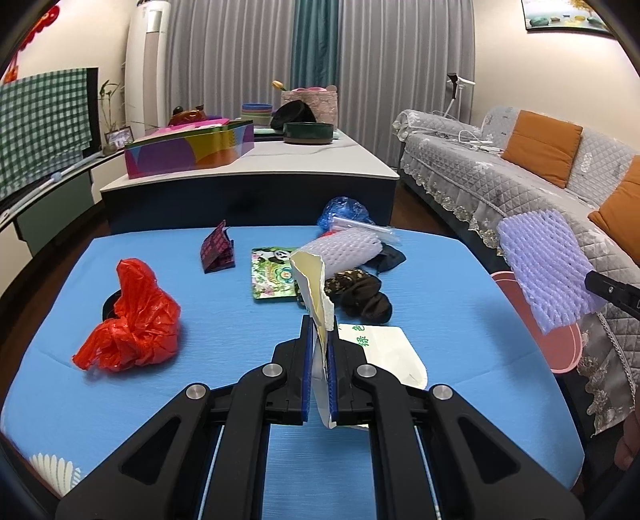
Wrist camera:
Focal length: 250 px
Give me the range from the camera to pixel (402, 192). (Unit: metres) 1.57
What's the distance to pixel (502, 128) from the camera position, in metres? 1.20
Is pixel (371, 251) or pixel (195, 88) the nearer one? pixel (371, 251)
